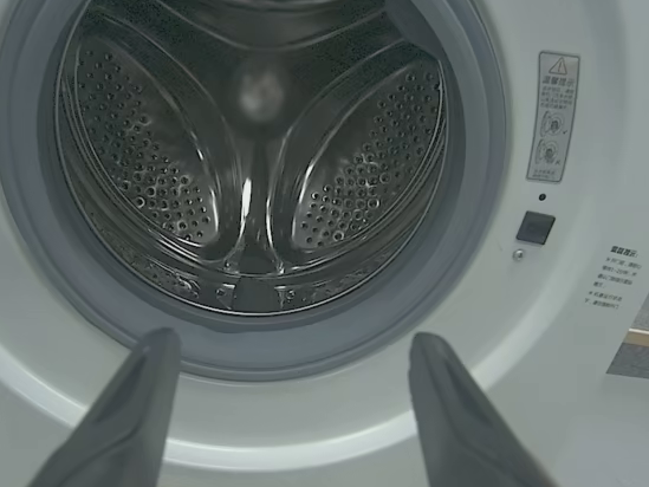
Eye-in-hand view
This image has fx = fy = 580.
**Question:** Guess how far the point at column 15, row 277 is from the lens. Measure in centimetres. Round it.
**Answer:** About 38 centimetres.

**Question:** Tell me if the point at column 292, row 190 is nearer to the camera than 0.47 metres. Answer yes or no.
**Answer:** No.

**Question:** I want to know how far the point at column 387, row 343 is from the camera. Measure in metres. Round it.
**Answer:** About 0.43 metres.

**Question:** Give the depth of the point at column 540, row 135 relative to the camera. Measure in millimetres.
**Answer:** About 373 millimetres.

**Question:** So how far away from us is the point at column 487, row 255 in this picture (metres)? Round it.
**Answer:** About 0.41 metres.

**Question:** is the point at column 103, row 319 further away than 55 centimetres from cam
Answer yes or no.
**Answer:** No.

